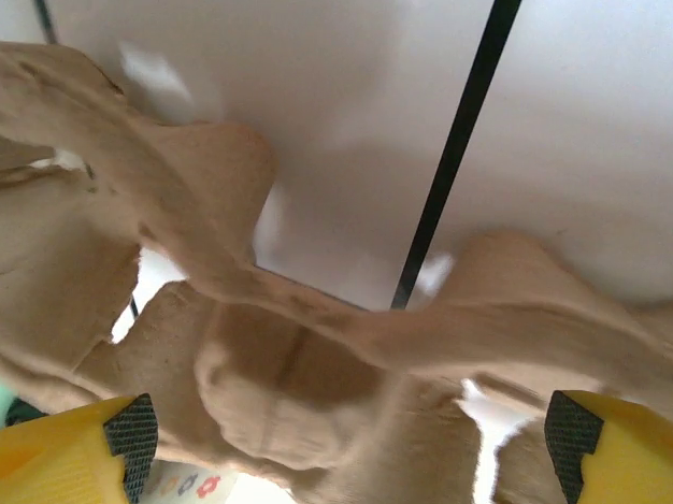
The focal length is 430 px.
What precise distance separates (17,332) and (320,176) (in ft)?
0.307

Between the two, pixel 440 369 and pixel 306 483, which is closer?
pixel 440 369

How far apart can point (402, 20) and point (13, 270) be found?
4.70 inches

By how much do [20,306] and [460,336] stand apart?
0.384 ft

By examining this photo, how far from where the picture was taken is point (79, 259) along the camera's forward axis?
4.96 inches

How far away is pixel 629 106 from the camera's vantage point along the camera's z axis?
2.64 inches

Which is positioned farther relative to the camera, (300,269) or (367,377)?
(300,269)

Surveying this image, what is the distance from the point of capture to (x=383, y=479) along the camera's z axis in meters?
0.103

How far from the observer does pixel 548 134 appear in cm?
7.4

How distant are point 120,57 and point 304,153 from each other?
0.049 metres

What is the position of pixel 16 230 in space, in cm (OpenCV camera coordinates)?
(-8.8, -0.6, 11.6)

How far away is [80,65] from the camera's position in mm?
97

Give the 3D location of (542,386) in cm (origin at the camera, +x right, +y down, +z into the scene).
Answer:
(4.5, 2.9, 9.1)

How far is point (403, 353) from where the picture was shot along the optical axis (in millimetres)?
86

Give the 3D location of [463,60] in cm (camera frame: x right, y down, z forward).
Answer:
(2.2, -3.3, 7.2)

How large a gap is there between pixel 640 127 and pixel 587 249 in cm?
2.5

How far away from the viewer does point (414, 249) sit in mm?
101

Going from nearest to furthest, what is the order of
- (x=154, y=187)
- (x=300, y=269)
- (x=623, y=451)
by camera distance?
1. (x=623, y=451)
2. (x=154, y=187)
3. (x=300, y=269)

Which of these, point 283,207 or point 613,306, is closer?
point 613,306

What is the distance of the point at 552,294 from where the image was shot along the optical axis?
3.21 inches

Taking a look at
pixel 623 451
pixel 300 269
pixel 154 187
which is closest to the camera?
pixel 623 451

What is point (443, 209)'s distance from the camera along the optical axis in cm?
9.1

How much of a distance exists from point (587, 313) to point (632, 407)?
0.018m
